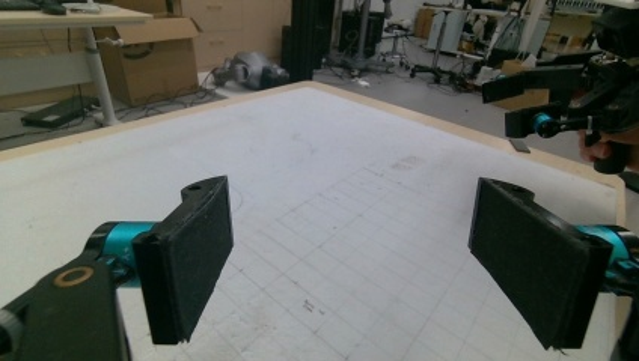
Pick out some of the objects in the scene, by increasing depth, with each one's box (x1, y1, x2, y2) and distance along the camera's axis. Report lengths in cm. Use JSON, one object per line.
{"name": "white desk", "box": [0, 83, 624, 361], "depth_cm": 30.1}
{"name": "white desk", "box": [0, 5, 152, 125], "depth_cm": 145.5}
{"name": "cardboard box", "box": [96, 14, 199, 105], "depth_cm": 220.5}
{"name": "cardboard box", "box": [414, 9, 434, 39], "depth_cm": 379.3}

